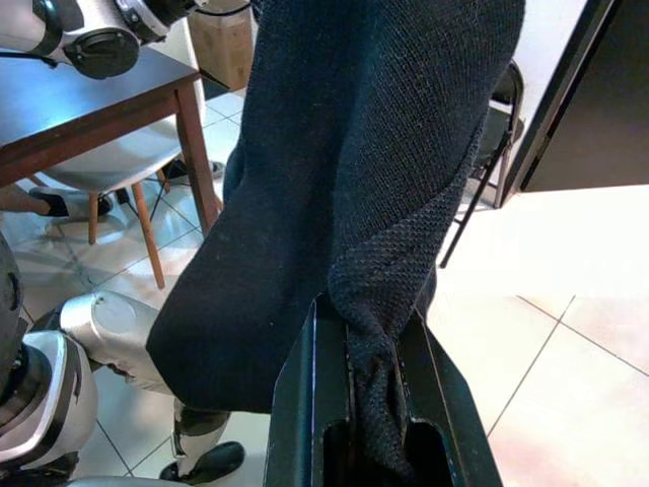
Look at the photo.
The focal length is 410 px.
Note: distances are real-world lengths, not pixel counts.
Prompt: dist pixel (546, 350) to pixel (403, 323)? Tell me briefly.
Response: 114.1 centimetres or so.

Prompt: Distance of pixel (367, 171) from the lens? Tell me briefly.
Response: 7.3 centimetres, roughly.

Prompt: How much distance separates the camera from the cloth located at (380, 387)? Tell me briefly.
Response: Estimated at 6.7 centimetres.

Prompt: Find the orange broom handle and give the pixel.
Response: This photo doesn't show any orange broom handle.

